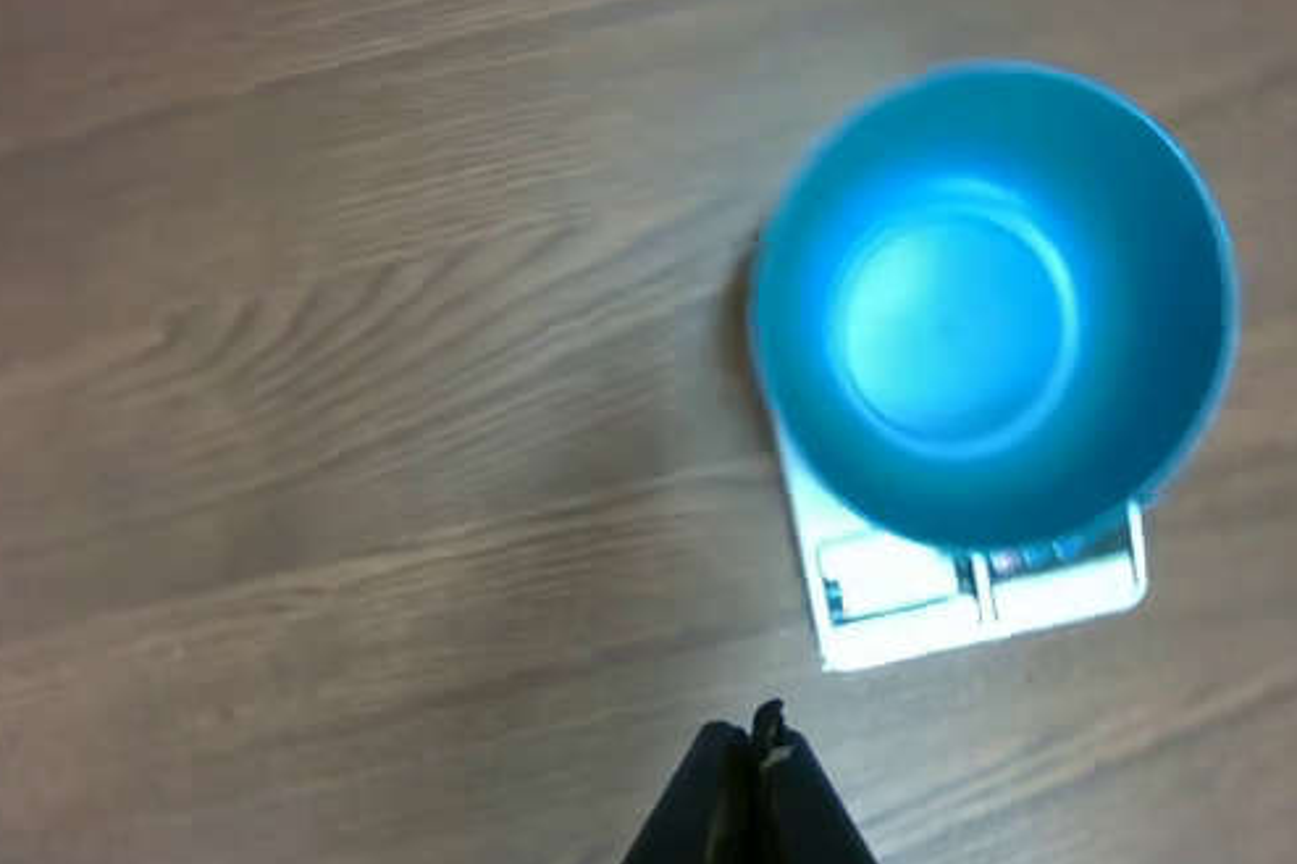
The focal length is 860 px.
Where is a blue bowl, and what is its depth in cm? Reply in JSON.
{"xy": [996, 279], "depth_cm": 36.1}
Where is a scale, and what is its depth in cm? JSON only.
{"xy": [907, 597], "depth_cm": 38.3}
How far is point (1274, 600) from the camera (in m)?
0.411
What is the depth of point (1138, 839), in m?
0.415
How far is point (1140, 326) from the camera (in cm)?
33.4
